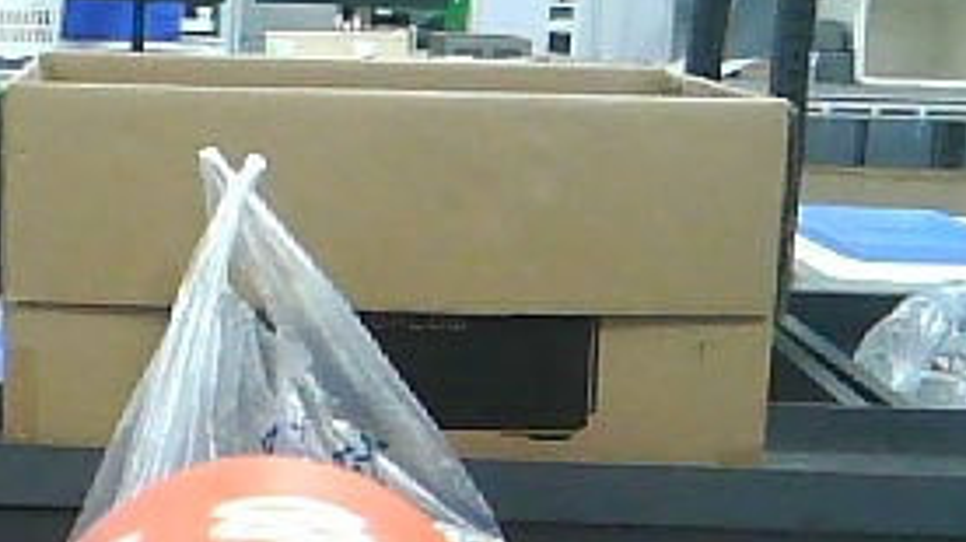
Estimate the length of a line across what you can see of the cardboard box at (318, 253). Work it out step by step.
Physical size ≈ 43.9 cm
Endpoints: (1, 243), (774, 268)
Size in the image = √((774 - 1)² + (268 - 243)²) = 773 px
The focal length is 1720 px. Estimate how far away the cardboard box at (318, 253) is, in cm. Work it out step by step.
Depth = focal length · physical size / size in the image = 1720 · 43.9 / 773 = 97.7 cm
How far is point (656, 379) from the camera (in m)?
1.002
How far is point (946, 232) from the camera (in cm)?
222.5
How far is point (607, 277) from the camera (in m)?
0.981
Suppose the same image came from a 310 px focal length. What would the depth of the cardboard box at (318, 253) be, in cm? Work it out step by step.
Depth = focal length · physical size / size in the image = 310 · 43.9 / 773 = 17.6 cm
